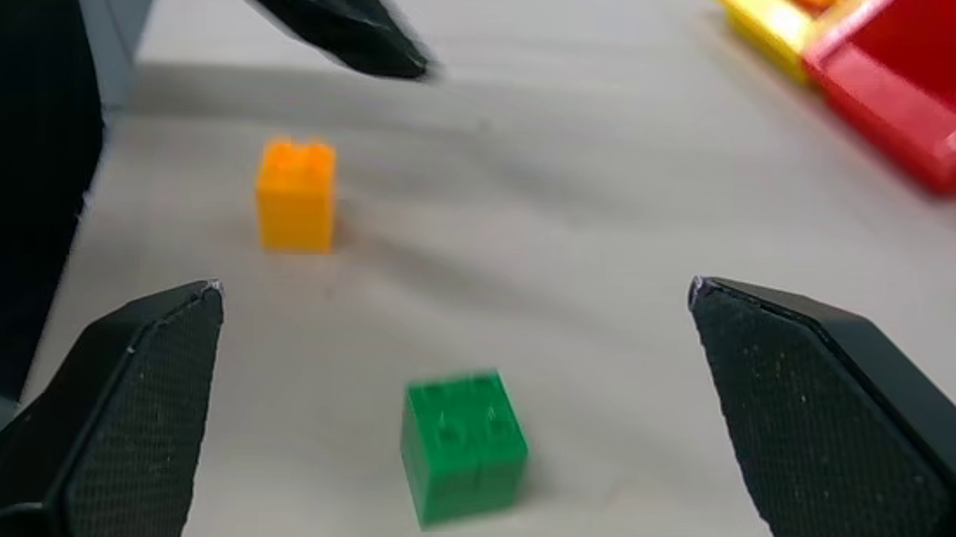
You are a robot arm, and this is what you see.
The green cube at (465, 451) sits 0.19 metres from the camera.
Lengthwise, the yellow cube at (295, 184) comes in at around 0.05 metres.
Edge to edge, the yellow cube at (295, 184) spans 0.03 metres.
